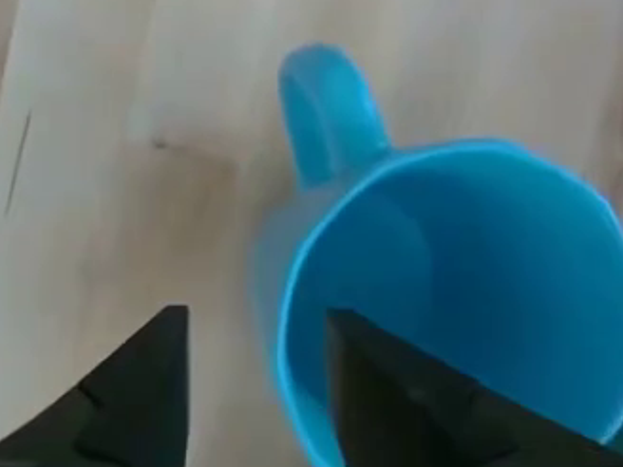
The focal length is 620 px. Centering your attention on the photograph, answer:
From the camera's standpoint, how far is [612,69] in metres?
0.26

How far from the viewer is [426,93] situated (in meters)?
0.24

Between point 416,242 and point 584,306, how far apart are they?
6.4cm

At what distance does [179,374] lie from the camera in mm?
81

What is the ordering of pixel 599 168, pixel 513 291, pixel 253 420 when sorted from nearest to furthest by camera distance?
1. pixel 513 291
2. pixel 253 420
3. pixel 599 168

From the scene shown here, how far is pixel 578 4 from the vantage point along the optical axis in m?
0.25

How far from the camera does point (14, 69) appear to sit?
0.20m

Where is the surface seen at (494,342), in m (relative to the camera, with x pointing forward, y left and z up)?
(0.189, -0.052, -0.031)

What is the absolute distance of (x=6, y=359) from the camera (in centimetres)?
20.7

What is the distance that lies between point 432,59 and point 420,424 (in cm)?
19.0

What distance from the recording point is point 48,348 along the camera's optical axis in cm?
21.1

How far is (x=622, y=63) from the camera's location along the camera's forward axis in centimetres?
25.9

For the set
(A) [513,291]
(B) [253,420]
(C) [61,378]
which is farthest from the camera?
(B) [253,420]

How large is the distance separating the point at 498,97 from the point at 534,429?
0.643ft

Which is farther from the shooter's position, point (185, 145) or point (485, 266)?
point (185, 145)

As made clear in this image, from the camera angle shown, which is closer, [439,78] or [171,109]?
[171,109]

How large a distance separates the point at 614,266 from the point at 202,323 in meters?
0.13

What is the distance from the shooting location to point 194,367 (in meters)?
0.23

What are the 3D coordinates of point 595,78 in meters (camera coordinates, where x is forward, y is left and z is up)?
(0.256, -0.108, 0.060)

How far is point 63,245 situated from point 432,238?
0.13 metres

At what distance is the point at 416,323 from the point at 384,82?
8.9 cm

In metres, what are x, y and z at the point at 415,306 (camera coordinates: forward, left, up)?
(0.221, -0.034, -0.025)

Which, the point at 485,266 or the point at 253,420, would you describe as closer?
the point at 485,266
